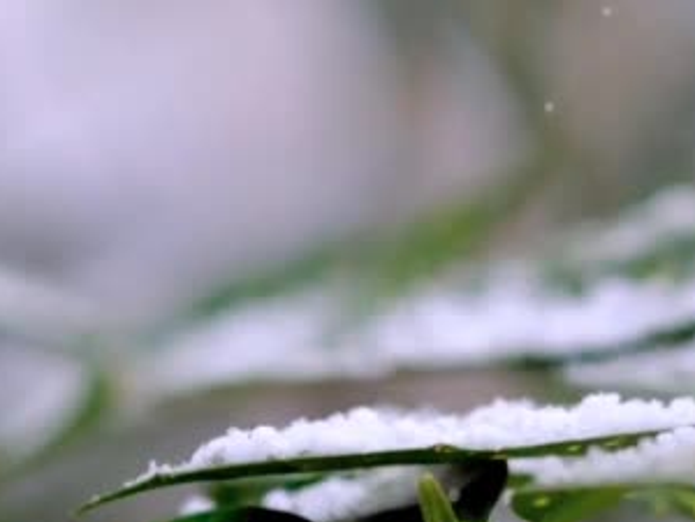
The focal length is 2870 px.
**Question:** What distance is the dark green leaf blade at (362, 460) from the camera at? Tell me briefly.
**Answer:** 39.9 centimeters from the camera.

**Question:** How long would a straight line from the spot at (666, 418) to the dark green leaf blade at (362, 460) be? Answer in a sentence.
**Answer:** It's about 4.3 centimeters.

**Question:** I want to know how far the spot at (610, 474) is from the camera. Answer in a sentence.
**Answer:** I'd say 41.9 centimeters.

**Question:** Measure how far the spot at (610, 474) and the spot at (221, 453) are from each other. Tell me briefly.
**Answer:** ~5.9 centimeters

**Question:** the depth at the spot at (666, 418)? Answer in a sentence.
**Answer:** It's about 40.3 centimeters away.

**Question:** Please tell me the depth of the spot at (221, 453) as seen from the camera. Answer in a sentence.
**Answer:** The camera is 40.4 centimeters from the spot at (221, 453).

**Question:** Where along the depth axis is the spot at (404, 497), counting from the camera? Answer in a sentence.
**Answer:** That's 42.9 centimeters.

